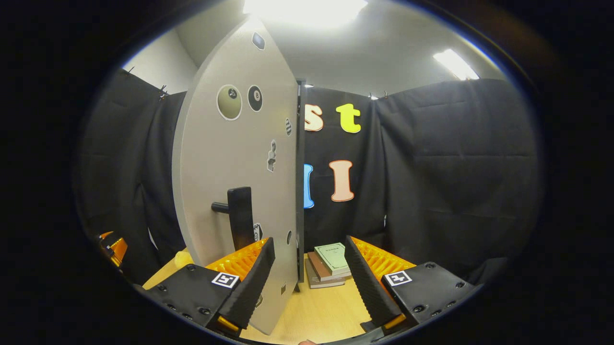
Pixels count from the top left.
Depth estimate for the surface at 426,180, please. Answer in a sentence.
Looking through the camera, the surface at 426,180 is about 66.4 centimeters away.
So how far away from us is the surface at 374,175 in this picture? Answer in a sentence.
The z-distance from the camera to the surface at 374,175 is 93.4 centimeters.
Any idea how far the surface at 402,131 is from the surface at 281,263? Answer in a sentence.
In the real scene, the surface at 402,131 and the surface at 281,263 are separated by 101.6 centimeters, point to point.
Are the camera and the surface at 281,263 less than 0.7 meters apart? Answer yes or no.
yes
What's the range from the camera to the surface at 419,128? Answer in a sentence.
The distance between the lens and the surface at 419,128 is 70.4 centimeters.
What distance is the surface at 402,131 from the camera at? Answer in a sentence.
The distance from the camera to the surface at 402,131 is 80.9 centimeters.
